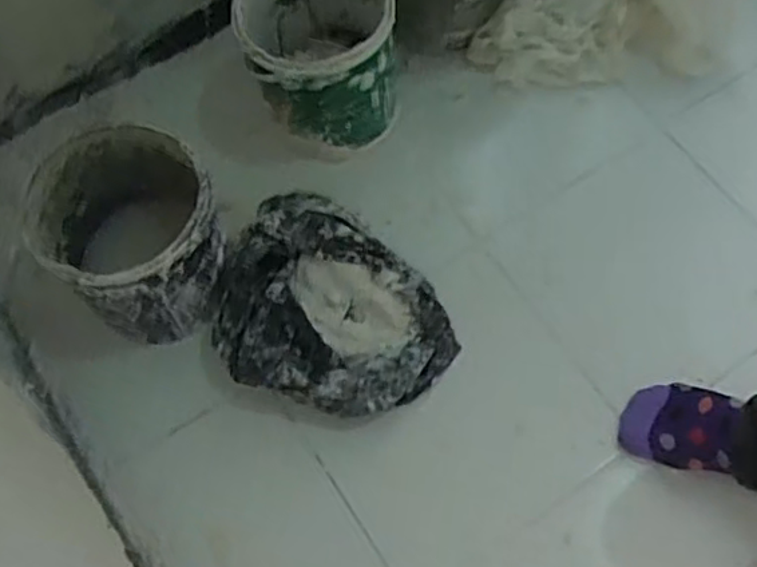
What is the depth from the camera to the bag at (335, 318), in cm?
90.8
